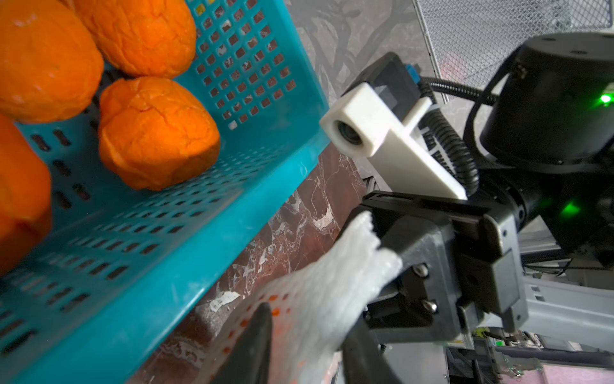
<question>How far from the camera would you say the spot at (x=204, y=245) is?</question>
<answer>73 mm</answer>
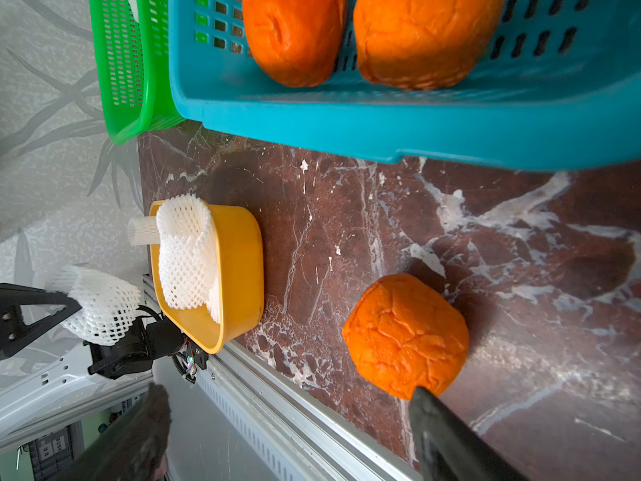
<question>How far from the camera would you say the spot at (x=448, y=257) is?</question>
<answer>183 mm</answer>
